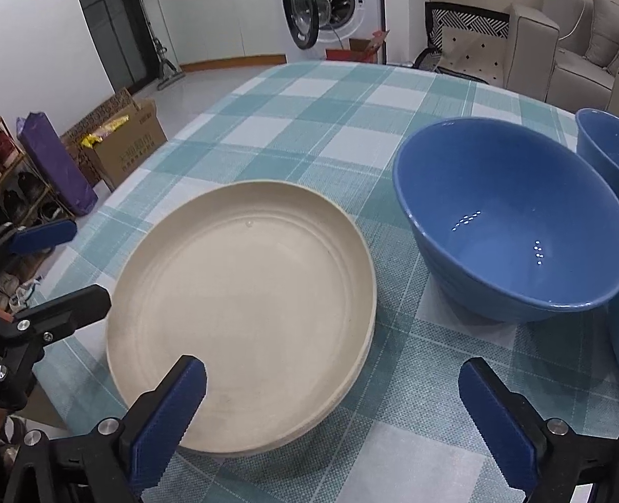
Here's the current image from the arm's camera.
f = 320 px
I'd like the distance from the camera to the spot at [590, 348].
The depth is 6.3 inches.

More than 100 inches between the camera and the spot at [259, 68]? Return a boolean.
False

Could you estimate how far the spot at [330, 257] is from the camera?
About 9.3 inches from the camera.

